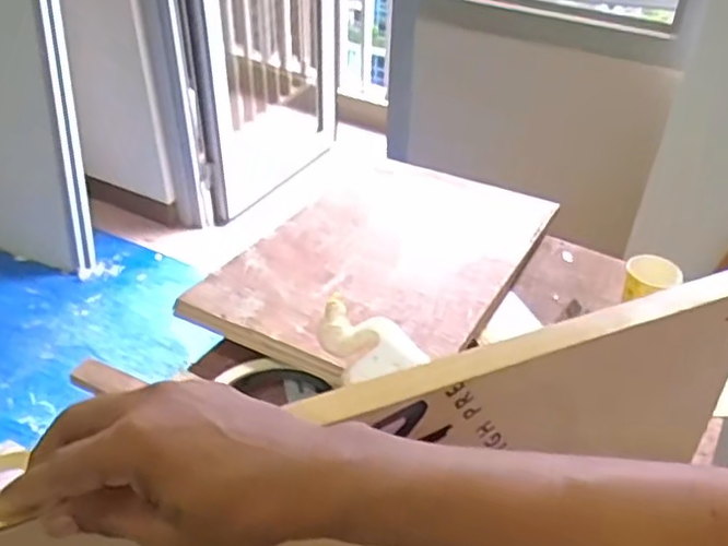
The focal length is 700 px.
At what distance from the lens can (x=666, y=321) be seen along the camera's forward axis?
462 mm

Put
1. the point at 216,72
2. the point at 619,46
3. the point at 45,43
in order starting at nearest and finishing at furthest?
the point at 619,46 < the point at 45,43 < the point at 216,72

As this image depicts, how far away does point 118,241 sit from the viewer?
237.6 cm

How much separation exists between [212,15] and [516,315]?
5.702ft

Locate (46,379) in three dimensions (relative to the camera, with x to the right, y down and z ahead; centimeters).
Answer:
(-88.2, 29.6, 193.7)

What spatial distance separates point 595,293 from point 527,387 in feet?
2.21

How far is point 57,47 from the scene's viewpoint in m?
1.97

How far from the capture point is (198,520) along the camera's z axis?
0.981ft

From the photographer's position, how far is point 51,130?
206.0cm

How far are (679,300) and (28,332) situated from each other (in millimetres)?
2026

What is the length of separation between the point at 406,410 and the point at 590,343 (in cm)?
13.0

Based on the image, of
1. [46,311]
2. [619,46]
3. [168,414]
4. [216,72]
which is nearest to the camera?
[168,414]

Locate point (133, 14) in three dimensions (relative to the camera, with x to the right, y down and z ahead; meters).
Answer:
(-0.692, -0.777, 2.095)

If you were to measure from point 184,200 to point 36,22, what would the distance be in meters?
0.76

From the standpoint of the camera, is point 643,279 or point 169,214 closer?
point 643,279

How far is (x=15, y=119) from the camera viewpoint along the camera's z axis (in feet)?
6.65

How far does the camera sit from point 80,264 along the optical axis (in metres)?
2.26

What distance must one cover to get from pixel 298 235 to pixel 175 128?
1.44 m

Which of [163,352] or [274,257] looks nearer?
[274,257]

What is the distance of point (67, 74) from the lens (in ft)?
6.62

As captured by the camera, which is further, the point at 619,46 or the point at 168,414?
the point at 619,46

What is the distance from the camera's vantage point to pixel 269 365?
34.28 inches

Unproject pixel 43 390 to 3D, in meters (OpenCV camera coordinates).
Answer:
(-0.876, 0.321, 1.904)
